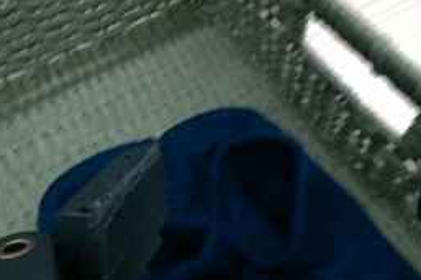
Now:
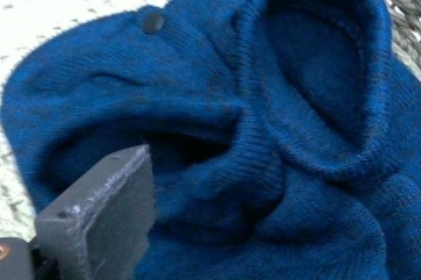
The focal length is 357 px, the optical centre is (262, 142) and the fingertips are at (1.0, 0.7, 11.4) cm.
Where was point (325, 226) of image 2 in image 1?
out of view
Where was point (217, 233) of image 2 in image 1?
out of view
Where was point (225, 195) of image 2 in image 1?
out of view
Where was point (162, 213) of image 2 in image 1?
out of view
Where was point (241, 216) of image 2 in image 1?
out of view
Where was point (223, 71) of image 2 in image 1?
[200, 191]
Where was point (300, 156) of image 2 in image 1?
[250, 255]
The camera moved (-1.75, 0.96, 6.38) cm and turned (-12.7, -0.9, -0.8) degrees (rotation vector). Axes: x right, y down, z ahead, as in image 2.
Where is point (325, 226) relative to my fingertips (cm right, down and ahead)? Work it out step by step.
Same point in image 1: out of view, so can't triangulate
Depth ≈ 12.8 cm
Right of the camera = (x - centre x) × depth / focal length = (325 - 262) × 12.8 / 357 = 2.3 cm
Down from the camera = (y - centre y) × depth / focal length = (226 - 142) × 12.8 / 357 = 3.0 cm
From the fingertips = (right, down, depth) - fingertips = (2.3, 3.0, 12.8) - (1.0, 0.7, 11.4) = (1.3, 2.3, 1.4) cm
Between the fingers? no
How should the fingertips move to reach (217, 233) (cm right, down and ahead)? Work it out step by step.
Same point in image 1: out of view, so can't triangulate
Depth ≈ 13.4 cm
Right of the camera = (x - centre x) × depth / focal length = (217 - 262) × 13.4 / 357 = -1.7 cm
Down from the camera = (y - centre y) × depth / focal length = (233 - 142) × 13.4 / 357 = 3.4 cm
From the fingertips = (right, down, depth) - fingertips = (-1.7, 3.4, 13.4) - (1.0, 0.7, 11.4) = (-2.7, 2.7, 2.0) cm
Between the fingers? no
